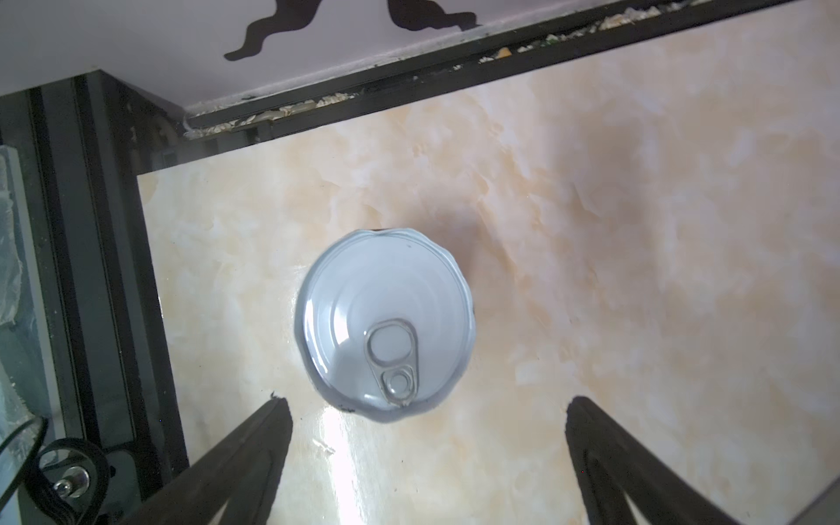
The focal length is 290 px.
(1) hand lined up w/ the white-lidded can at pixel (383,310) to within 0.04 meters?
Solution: yep
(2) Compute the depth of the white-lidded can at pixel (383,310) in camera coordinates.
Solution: 0.122 meters
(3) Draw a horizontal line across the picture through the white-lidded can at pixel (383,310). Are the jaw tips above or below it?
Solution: below
